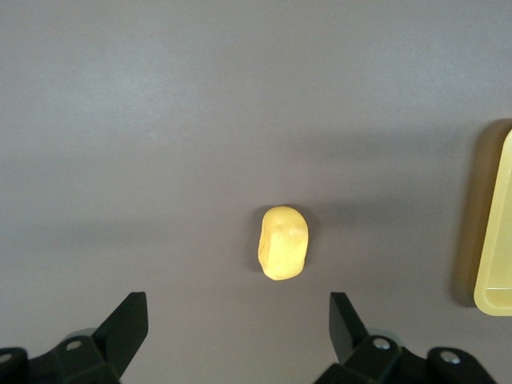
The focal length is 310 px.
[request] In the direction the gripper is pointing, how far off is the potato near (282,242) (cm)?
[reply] 18.9 centimetres.
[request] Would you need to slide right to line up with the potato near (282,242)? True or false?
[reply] True.
